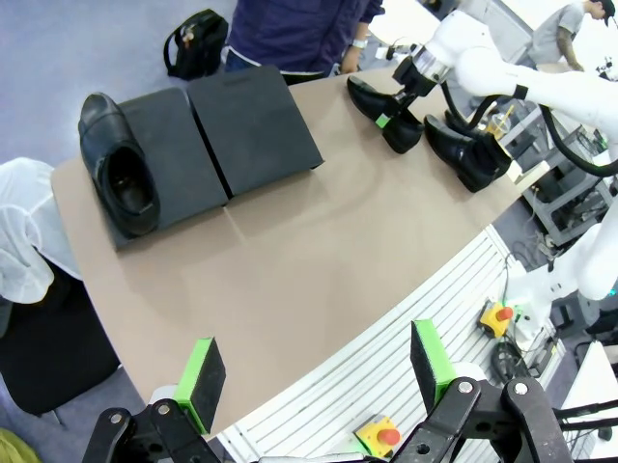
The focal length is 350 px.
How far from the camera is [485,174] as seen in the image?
880 millimetres

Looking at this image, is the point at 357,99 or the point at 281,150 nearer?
the point at 281,150

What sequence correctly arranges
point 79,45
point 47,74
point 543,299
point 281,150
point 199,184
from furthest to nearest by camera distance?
point 79,45
point 47,74
point 543,299
point 281,150
point 199,184

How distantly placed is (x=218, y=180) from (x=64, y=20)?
8.749ft

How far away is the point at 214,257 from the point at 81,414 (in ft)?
3.66

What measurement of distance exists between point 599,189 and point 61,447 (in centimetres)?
339.5

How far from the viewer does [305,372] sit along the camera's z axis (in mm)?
596

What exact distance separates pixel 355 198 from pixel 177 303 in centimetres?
44.5

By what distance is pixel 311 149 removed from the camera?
27.91 inches

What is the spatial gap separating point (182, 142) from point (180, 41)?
5.176 ft

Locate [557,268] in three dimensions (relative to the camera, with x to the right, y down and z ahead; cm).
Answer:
(68.9, 8.6, 81.6)

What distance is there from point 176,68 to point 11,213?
1568 mm

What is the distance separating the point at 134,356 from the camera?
507 millimetres

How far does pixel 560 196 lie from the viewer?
2.26 meters

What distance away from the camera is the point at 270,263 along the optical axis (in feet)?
2.15

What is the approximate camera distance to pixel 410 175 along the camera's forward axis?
876 millimetres

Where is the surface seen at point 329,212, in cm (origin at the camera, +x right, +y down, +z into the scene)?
(3.7, -5.4, 74.5)

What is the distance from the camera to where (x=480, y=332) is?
3.034 ft

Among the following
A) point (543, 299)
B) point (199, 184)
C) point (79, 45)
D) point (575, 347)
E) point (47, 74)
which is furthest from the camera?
point (575, 347)

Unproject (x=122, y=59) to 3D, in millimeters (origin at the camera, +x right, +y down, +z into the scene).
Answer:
(-1250, -1176, 1854)

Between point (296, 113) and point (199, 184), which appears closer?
point (199, 184)

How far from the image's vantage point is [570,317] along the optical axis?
1.81 m
